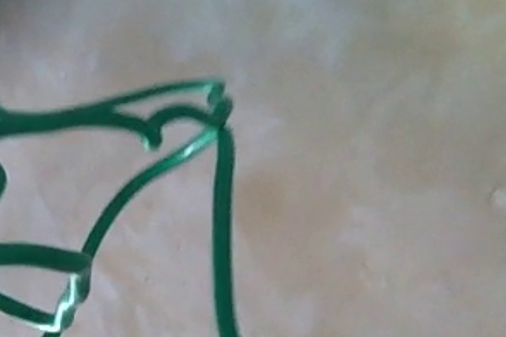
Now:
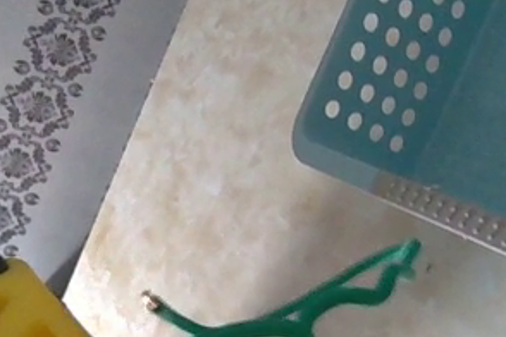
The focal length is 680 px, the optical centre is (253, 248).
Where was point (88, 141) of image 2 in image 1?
out of view
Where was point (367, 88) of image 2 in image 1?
out of view
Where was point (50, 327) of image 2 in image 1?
moved
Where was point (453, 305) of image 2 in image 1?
[24, 32]
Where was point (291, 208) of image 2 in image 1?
out of view
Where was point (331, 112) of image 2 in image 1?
out of view
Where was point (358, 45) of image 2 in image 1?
out of view
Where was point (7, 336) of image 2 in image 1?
moved
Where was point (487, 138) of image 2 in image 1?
out of view
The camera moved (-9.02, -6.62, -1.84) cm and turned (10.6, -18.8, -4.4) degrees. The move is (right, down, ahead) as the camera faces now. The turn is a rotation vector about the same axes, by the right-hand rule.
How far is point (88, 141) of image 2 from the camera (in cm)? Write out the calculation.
Match in image 1: out of view, so can't triangulate
Estimated depth ≈ 69.3 cm
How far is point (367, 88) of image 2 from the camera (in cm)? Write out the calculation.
Match in image 1: out of view, so can't triangulate
Estimated depth ≈ 33.2 cm
